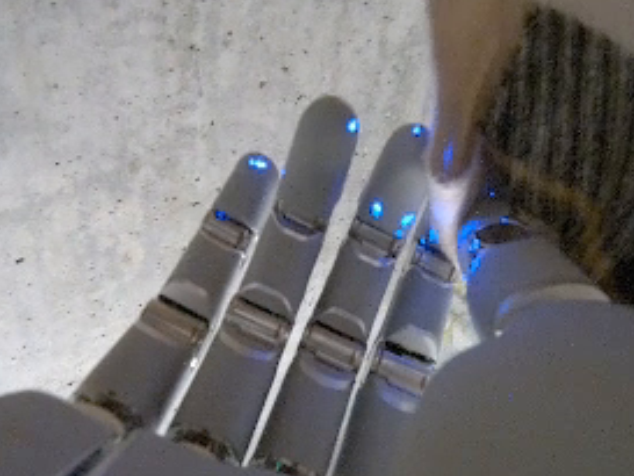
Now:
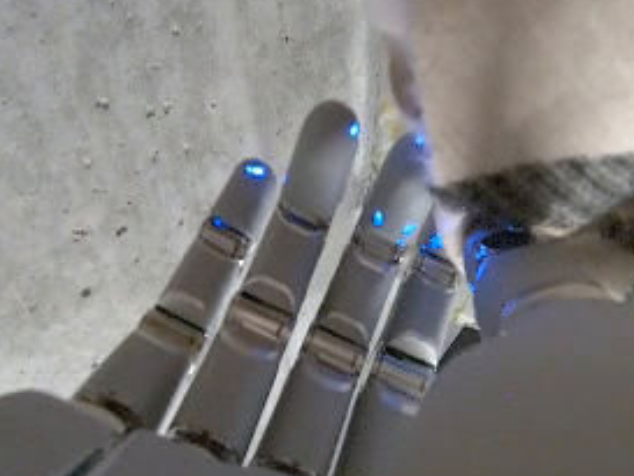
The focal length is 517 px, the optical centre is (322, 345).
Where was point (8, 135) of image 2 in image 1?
[124, 27]
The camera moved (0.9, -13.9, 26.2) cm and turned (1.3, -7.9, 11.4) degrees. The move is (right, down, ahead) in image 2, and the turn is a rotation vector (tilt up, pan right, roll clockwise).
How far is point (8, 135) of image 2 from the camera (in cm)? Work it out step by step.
In image 1: (124, 27)
Lens distortion: small, but non-square pixels can throw off triangulation
Depth: about 33.3 cm
